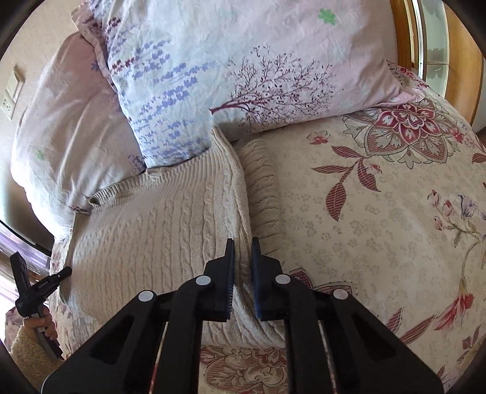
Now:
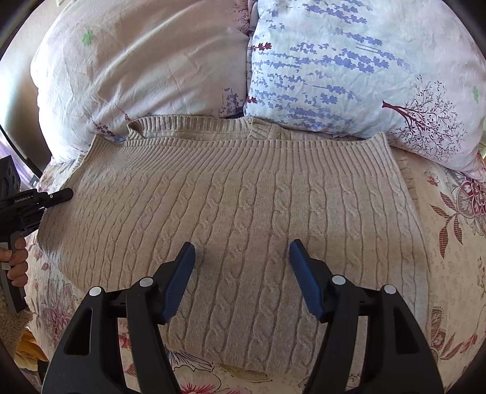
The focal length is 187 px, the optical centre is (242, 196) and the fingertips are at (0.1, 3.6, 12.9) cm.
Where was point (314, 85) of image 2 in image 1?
[161, 131]
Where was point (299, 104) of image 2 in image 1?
[162, 148]
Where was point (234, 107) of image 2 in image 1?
[141, 165]
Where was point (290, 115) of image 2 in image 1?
[164, 158]
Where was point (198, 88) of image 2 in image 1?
[112, 164]
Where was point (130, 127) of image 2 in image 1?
[91, 202]
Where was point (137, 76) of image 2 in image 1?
[78, 170]
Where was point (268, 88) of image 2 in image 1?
[143, 147]
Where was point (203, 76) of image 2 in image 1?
[111, 155]
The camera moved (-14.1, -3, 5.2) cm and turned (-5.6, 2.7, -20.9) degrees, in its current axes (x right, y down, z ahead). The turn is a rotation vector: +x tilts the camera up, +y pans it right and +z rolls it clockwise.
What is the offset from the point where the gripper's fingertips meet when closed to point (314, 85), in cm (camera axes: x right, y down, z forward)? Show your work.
Match in image 1: (161, 131)
Lens distortion: too large to triangulate
Depth by eye ~ 14.7 cm
Right of the camera ~ 6.9 cm
Down from the camera ~ -10.7 cm
From the fingertips = (right, down, depth) - fingertips = (6.9, -10.7, 14.7) - (0.1, 3.6, 12.9) = (6.8, -14.3, 1.8) cm
If I closed now, would that point be between the fingertips? no
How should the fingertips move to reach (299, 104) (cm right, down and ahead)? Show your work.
Match in image 1: (162, 148)
Lens distortion: too large to triangulate
Depth by eye ~ 16.5 cm
Right of the camera ~ 5.7 cm
Down from the camera ~ -9.3 cm
From the fingertips = (right, down, depth) - fingertips = (5.7, -9.3, 16.5) - (0.1, 3.6, 12.9) = (5.6, -12.9, 3.6) cm
If I closed now, would that point be between the fingertips? no
